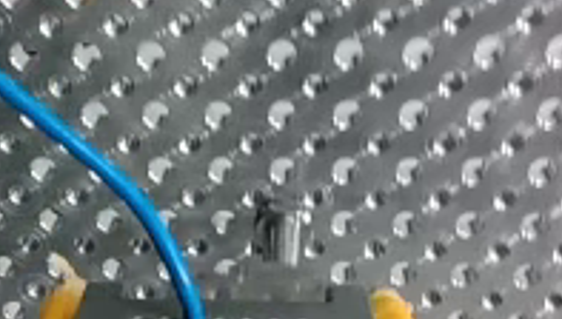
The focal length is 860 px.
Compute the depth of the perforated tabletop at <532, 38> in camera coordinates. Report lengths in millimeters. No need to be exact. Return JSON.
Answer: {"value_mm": 255}
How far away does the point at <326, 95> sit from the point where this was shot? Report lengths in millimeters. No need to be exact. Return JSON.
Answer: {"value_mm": 266}
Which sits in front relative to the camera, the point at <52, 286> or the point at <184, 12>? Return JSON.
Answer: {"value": "point at <184, 12>"}
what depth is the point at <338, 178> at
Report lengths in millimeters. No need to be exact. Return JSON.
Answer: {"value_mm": 279}
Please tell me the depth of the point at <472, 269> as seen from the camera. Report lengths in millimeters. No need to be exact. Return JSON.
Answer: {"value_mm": 293}
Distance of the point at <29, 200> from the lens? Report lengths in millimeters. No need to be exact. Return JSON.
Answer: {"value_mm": 287}
